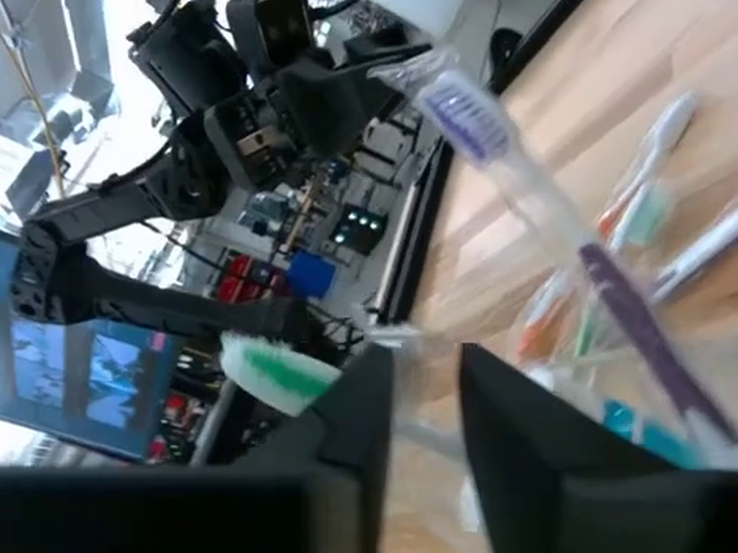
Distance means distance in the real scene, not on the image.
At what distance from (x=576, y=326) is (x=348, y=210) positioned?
17.234 feet

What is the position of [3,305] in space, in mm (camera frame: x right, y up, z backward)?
(-693, -56, -978)

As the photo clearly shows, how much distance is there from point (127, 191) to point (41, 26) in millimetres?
4337

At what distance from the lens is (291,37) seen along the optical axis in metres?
0.348

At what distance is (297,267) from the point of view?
6.358 meters

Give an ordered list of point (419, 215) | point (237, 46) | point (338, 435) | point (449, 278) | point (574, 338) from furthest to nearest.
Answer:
1. point (419, 215)
2. point (449, 278)
3. point (237, 46)
4. point (574, 338)
5. point (338, 435)

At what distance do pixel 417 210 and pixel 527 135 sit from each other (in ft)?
0.832

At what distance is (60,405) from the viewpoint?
1.220 metres

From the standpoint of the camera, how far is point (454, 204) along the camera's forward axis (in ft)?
2.112

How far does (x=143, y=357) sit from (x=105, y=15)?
14.221ft

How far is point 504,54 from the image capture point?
62.4cm

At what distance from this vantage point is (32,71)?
3830 mm

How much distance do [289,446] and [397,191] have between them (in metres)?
5.441

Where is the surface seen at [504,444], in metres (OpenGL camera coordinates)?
(0.020, -0.025, -0.074)

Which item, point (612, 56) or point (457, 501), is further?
point (612, 56)

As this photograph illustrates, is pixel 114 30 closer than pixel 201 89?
No

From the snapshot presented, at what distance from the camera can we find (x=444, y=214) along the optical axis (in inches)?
26.16

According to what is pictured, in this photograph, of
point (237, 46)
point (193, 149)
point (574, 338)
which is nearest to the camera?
point (574, 338)

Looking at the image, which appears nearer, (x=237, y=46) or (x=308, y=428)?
(x=308, y=428)

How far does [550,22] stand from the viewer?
0.553 metres

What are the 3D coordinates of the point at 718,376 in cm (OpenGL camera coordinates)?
(14.4, -4.1, -20.8)

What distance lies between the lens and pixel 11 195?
347.0 centimetres

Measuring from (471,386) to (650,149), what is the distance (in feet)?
0.908
